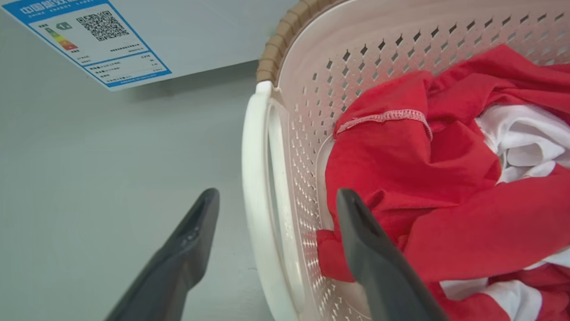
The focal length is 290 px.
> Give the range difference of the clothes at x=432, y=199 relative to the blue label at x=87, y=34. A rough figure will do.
Just about -4 cm.
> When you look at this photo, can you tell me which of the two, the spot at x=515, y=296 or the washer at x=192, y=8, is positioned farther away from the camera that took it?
The washer at x=192, y=8.
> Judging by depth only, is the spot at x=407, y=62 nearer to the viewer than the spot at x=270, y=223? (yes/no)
no
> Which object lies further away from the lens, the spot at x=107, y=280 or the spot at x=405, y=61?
I'd go with the spot at x=107, y=280.
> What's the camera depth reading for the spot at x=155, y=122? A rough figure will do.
Depth: 32 cm.
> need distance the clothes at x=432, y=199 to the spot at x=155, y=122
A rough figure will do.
Looks like 28 cm.
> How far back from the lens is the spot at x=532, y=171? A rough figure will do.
Approximately 20 cm.
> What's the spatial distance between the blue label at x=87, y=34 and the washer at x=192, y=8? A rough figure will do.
I get 8 cm.
